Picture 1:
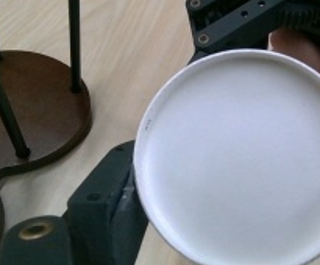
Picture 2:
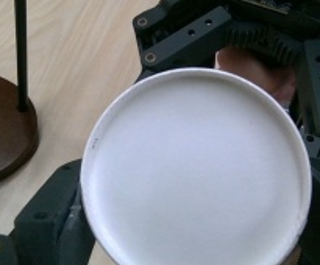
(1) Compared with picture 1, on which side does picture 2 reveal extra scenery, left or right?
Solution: right
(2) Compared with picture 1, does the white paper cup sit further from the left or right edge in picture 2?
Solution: right
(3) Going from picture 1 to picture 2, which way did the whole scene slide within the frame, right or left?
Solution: left
